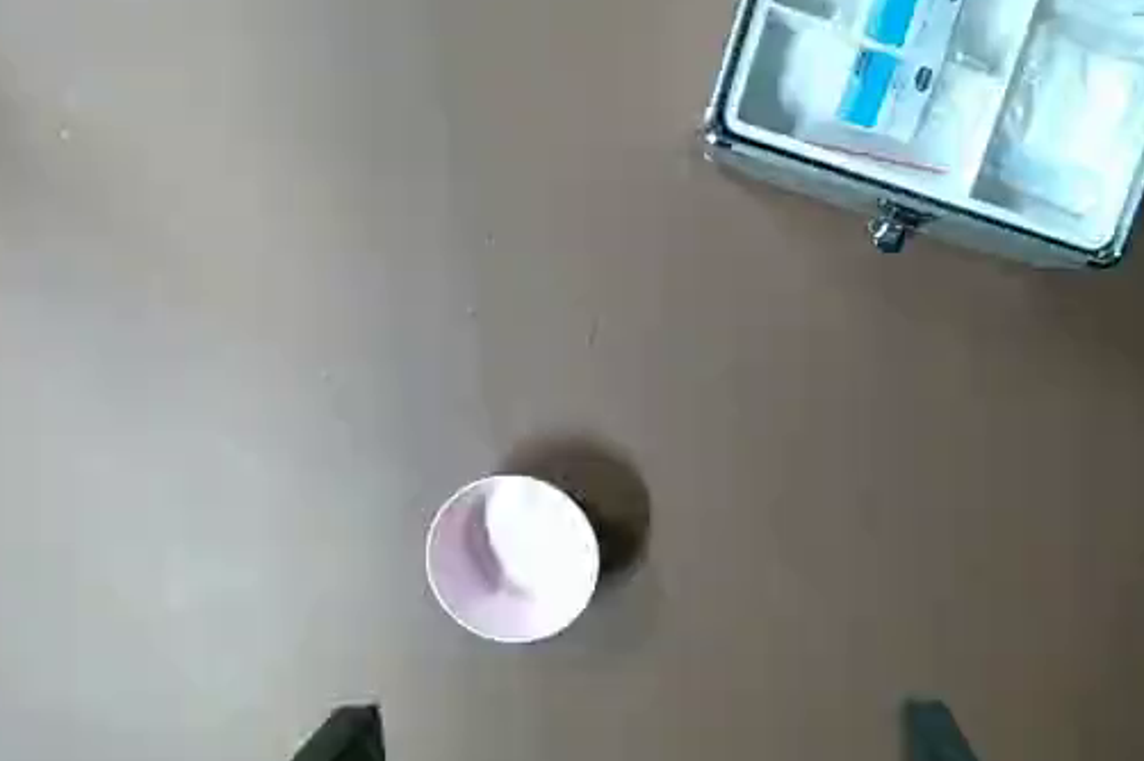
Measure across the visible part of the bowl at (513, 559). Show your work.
Real span ≈ 11.8 cm
Opposite edges: (512, 475), (512, 643)
Span in pixels = 643 - 475 = 168 px
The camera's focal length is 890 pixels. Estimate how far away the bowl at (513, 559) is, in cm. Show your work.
Depth = focal length · real span / span in pixels = 890 · 11.8 / 168 = 62.5 cm
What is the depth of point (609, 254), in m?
0.620
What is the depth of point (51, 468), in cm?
64.5
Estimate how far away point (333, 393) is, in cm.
63.6
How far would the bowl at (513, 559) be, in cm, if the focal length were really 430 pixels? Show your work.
Depth = focal length · real span / span in pixels = 430 · 11.8 / 168 = 30.2 cm
